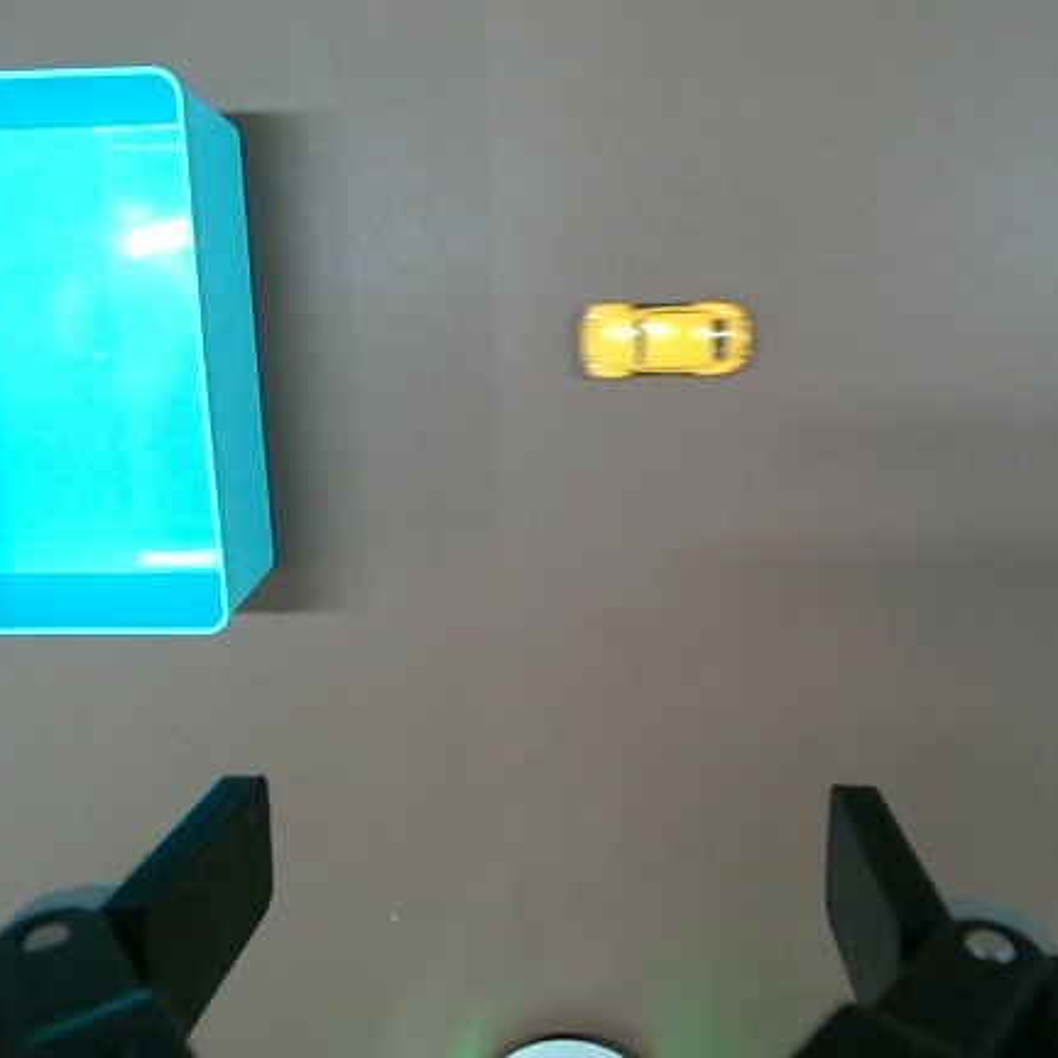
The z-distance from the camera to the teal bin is 646 millimetres.
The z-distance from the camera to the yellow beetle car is 609 millimetres.
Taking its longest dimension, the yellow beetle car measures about 113 millimetres.
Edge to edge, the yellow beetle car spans 44 millimetres.
